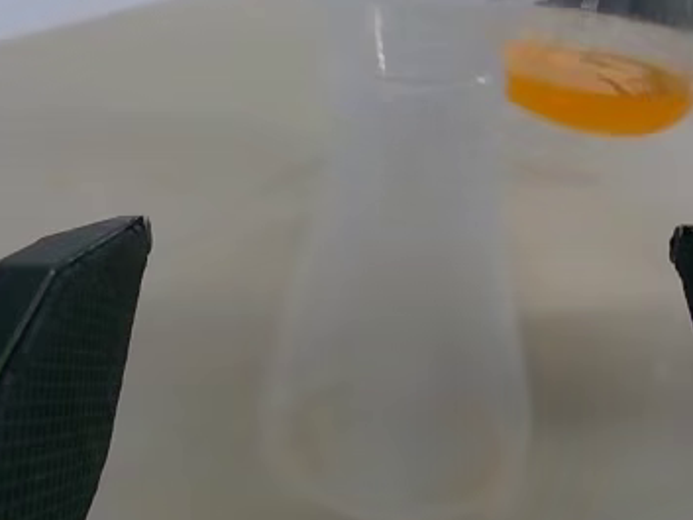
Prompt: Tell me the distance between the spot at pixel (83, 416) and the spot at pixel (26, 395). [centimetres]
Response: 1.3 cm.

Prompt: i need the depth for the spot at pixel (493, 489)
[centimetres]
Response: 22.7 cm.

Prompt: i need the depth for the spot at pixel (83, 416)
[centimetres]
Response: 8.0 cm.

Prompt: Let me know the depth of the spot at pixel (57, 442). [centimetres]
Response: 7.4 cm.

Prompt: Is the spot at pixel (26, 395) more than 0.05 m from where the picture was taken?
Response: Yes.

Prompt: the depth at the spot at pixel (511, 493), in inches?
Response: 8.9 in.

